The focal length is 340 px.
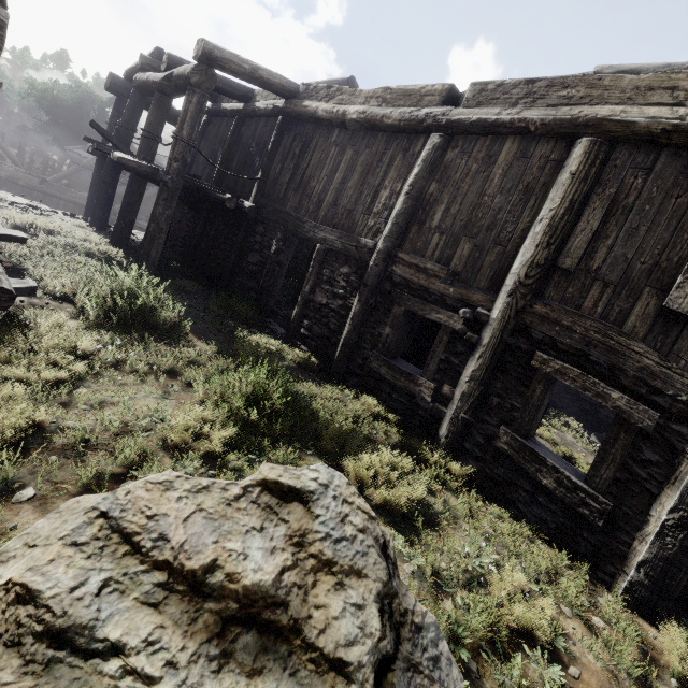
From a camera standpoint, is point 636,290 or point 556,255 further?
point 556,255

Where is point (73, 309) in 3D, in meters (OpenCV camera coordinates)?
(-4.04, -0.52, 5.14)

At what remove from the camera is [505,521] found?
4.39m

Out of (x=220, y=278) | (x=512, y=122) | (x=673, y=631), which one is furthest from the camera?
(x=220, y=278)

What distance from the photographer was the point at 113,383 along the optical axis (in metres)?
3.98

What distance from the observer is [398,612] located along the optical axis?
1.21 m

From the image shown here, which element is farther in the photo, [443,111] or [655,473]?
[443,111]

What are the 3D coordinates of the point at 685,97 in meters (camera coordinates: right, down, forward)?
(3.89, -2.81, 3.92)

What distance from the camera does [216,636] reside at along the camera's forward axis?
3.31 ft

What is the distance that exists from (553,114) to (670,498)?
16.1 ft

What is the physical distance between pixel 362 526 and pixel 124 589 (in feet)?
2.52

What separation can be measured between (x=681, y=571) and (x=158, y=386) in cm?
610

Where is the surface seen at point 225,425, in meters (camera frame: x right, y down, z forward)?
(-1.32, 0.90, 3.83)

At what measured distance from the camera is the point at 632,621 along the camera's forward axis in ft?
10.6

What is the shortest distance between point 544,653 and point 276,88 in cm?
1073

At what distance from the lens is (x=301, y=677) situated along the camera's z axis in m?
1.01

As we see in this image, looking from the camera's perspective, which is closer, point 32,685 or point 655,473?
point 32,685

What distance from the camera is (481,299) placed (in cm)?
514

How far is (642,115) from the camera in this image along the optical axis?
409cm

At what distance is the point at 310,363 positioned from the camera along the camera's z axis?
6609 mm

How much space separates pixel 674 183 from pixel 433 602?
200 inches

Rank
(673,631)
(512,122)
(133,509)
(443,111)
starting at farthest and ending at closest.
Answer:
(443,111), (512,122), (673,631), (133,509)

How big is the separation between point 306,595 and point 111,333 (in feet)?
16.5
